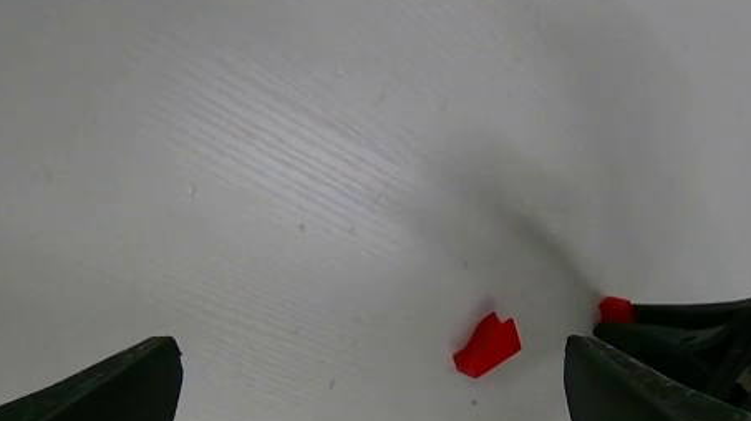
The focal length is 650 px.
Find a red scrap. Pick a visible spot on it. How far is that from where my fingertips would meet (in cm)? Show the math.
Where the fingertips would meet: pixel (367, 350), depth ≈ 14.9 cm
Red scrap: pixel (496, 340), depth ≈ 32.5 cm
Ahead = object depth − fingertip depth = 32.5 − 14.9 = 17.6 cm
Right of the fingertips ≈ 5.8 cm
Down from the fingertips ≈ 1.4 cm
Distance = √(ahead² + right² + down²) = √(17.6² + 5.8² + 1.4²) = 18.6 cm
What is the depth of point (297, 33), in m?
0.266
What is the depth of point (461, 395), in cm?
33.8
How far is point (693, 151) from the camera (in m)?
0.402
